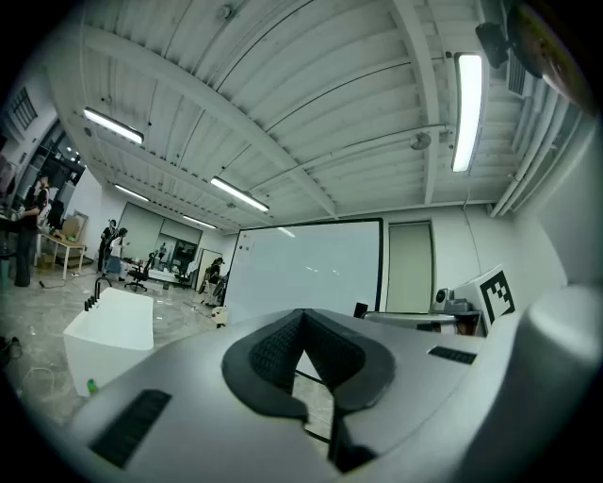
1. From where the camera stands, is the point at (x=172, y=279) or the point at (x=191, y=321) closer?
The point at (x=191, y=321).
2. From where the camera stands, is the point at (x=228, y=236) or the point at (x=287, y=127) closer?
The point at (x=287, y=127).
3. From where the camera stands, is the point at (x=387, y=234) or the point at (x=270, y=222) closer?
The point at (x=387, y=234).
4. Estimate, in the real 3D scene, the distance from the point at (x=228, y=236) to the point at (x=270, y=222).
About 2.71 m.
